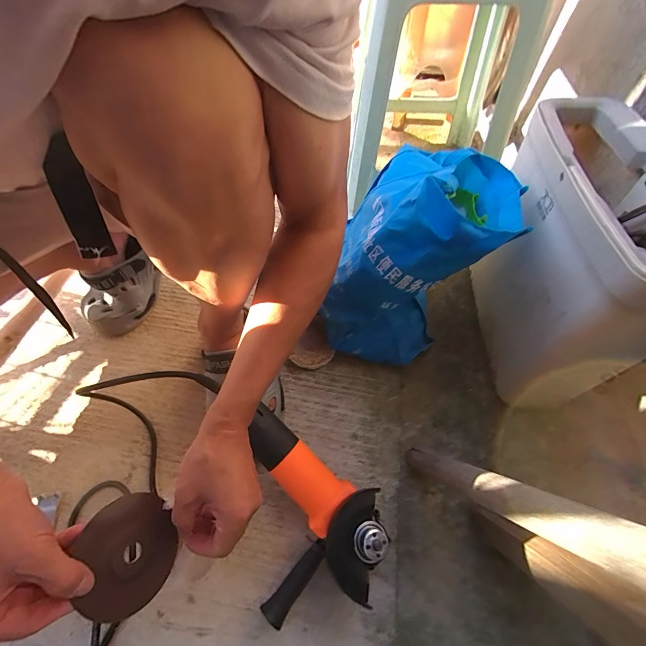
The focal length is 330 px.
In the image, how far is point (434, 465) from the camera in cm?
40.5

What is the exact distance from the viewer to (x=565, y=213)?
364mm

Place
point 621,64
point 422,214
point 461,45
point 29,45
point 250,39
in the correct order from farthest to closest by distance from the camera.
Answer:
point 461,45, point 621,64, point 422,214, point 250,39, point 29,45

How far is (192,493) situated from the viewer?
300mm

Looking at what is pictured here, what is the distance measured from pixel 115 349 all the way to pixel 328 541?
465 mm

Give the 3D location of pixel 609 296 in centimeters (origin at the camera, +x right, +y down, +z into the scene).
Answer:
(26.7, -2.4, 31.0)

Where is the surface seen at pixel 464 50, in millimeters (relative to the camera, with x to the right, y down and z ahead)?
(300, -578, 705)

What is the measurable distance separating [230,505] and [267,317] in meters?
0.172

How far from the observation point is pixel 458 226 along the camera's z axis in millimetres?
317

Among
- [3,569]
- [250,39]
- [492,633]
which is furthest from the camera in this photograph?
[492,633]

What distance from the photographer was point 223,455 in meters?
0.307

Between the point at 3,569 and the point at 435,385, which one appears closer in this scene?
the point at 3,569

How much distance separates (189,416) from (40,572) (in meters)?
0.281

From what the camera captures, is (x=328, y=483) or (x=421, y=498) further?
(x=421, y=498)

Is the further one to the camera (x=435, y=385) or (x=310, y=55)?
(x=435, y=385)

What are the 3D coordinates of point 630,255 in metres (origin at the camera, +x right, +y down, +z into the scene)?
(0.267, -0.058, 0.288)

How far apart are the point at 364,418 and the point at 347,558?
186mm

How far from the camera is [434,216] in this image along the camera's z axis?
1.080ft

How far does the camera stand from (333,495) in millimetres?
397

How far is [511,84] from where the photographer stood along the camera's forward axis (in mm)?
516

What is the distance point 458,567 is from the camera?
0.412 m

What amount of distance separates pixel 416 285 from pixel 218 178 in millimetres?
263

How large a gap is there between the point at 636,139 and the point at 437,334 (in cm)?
35.1
